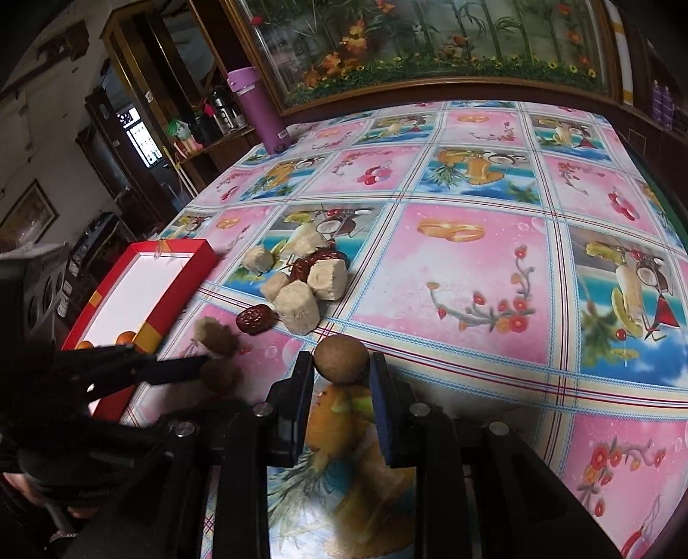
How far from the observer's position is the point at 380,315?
16.0cm

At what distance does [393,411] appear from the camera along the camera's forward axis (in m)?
0.079

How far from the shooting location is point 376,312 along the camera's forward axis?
0.535ft

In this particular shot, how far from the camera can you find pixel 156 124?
4.801ft

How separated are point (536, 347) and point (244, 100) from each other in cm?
60.6

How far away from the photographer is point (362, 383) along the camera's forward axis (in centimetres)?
13.6

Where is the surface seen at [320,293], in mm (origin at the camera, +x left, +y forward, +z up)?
(13, 166, -1)

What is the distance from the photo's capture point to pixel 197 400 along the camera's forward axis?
15.9 cm

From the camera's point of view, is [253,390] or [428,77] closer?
[253,390]

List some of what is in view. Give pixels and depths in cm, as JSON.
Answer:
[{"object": "dark wooden cabinet", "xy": [430, 88], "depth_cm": 83.8}, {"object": "brown longan", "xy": [341, 359], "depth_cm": 11.2}, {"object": "fruit-print tablecloth", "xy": [473, 241], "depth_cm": 17.3}]

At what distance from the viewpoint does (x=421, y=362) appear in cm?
13.3

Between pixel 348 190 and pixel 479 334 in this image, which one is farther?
pixel 348 190

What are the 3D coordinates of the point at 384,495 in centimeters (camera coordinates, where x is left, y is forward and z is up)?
(-2.0, 9.3, -9.3)

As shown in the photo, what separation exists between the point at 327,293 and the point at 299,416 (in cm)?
9.5

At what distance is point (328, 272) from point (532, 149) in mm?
310

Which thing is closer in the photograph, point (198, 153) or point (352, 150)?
point (352, 150)

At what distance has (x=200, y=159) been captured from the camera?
1769 millimetres

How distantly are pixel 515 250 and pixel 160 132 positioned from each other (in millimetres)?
2492
